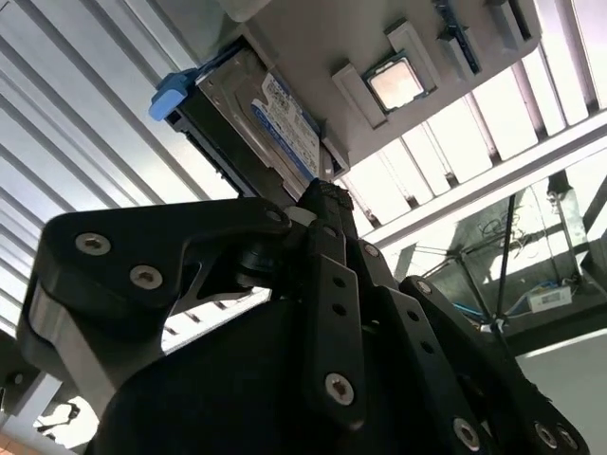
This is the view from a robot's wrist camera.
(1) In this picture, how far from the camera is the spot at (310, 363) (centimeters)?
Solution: 6.6
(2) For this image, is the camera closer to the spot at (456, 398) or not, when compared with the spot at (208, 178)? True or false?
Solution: true
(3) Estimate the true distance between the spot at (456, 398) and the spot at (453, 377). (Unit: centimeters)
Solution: 0.6
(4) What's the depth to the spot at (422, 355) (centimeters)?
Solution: 8.0
